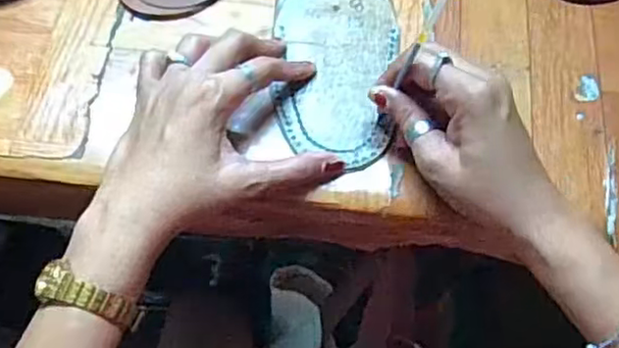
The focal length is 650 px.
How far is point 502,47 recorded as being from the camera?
1.493 feet

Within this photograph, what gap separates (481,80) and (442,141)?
43 millimetres

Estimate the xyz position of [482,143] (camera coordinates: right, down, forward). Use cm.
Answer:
(9.4, -1.7, 34.9)

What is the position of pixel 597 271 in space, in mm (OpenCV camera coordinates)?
(152, 51, 344)

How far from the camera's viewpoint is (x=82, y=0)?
463 mm

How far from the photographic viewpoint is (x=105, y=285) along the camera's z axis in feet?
1.14

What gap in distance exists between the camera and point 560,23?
0.47 meters

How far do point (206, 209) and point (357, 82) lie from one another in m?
0.14

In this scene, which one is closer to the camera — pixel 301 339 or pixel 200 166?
pixel 200 166

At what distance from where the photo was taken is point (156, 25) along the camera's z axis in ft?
1.49

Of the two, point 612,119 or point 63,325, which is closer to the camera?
point 63,325

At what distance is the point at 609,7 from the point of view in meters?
0.48

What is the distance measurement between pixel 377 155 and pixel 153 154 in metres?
0.14

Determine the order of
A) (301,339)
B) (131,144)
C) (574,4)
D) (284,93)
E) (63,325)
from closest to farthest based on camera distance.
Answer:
1. (63,325)
2. (131,144)
3. (284,93)
4. (574,4)
5. (301,339)

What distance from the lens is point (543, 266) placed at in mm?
355

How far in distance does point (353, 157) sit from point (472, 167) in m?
0.08

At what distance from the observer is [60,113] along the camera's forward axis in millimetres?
424

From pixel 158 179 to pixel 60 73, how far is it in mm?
132

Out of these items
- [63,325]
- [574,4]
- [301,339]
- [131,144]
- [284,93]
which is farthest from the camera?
[301,339]

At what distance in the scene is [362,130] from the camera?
0.42 m

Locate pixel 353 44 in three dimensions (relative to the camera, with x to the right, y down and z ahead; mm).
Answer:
(31, -91, 450)

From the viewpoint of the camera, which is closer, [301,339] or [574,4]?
[574,4]

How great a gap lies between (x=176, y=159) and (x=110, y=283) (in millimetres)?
74
